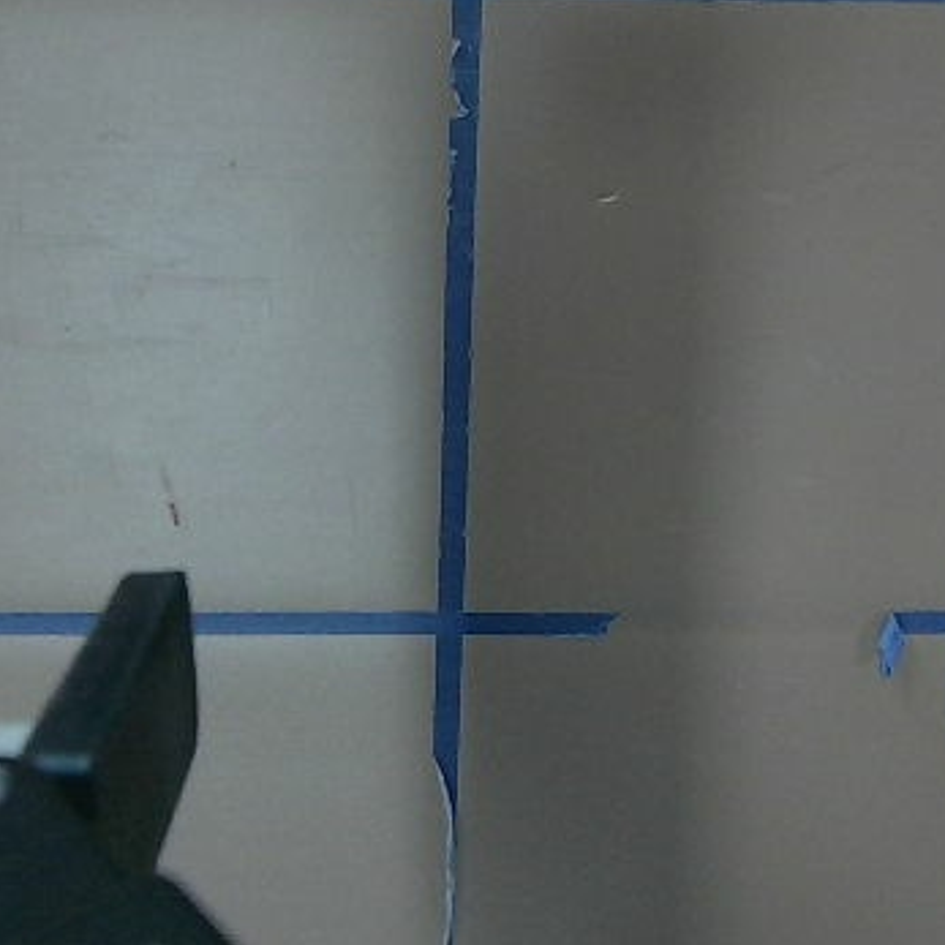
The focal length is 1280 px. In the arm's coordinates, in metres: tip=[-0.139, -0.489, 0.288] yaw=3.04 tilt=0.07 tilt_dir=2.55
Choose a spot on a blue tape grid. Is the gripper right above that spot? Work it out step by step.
Blue tape grid: pixel (464, 189)
Spot straight below the gripper: (481, 208)
Error right in the picture ≈ -0.006 m
Error up in the picture ≈ 0.006 m
Picture right, in the arm's axes = (cos(yaw), sin(yaw)) = (cos(3.04), sin(3.04)) = (-0.995, 0.101)
Picture up, in the arm's axes = (-sin(yaw), cos(yaw)) = (-0.101, -0.995)
Move = error right × picture right + error up × picture up = -0.006 × (-0.995, 0.101) + 0.006 × (-0.101, -0.995) = (0.005, -0.007) m
Target = tip + move = (-0.139, -0.489) + (0.005, -0.007) = (-0.134, -0.496) m
Length of the move = √(0.005² + (-0.007)²) = 0.009 m
Lined up (within 0.02 m)? 0.009 < 0.02, so yes
